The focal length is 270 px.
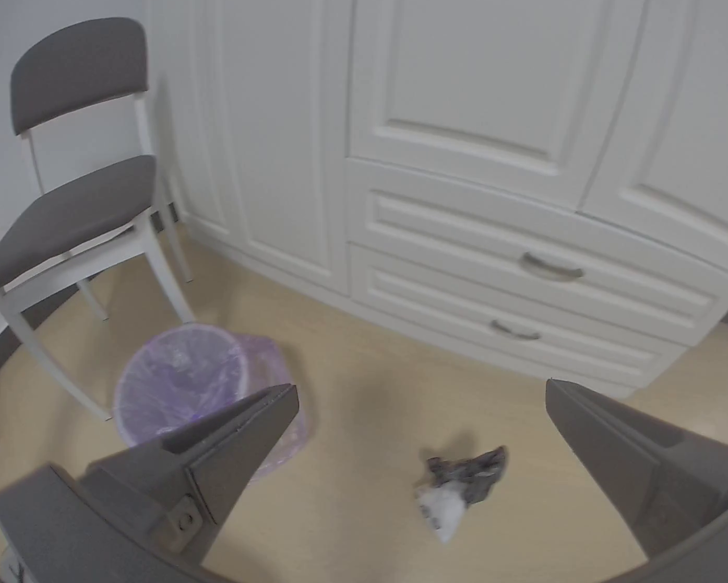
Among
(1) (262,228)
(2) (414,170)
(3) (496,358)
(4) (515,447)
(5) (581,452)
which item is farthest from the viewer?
(1) (262,228)

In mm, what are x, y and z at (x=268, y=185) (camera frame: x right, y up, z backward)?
(-231, 240, -598)

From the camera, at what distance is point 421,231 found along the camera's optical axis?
474 millimetres

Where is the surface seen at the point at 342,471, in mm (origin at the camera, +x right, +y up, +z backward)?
(-53, -353, -495)

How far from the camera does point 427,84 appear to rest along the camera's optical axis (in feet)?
1.010

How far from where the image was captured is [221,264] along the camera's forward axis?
93.3cm

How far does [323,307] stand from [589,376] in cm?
72.9

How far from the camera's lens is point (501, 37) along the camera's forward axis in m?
0.219

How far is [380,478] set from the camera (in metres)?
0.483

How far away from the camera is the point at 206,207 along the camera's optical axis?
807 mm

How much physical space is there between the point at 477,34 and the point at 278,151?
1.425 feet

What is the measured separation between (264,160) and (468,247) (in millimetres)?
477

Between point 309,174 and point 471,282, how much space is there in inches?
15.30

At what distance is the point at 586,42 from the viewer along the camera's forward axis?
167 mm

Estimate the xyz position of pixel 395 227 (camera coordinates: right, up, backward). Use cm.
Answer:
(5.8, 11.9, -49.6)

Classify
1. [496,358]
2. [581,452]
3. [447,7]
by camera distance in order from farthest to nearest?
[496,358], [447,7], [581,452]

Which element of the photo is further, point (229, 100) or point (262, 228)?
point (262, 228)

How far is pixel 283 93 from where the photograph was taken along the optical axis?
424 millimetres

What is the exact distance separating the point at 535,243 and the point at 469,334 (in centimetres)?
28.3

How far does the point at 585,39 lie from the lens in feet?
0.544

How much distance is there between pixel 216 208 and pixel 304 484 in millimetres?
758

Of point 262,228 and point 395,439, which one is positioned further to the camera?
point 262,228

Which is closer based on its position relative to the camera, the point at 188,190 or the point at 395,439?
the point at 395,439
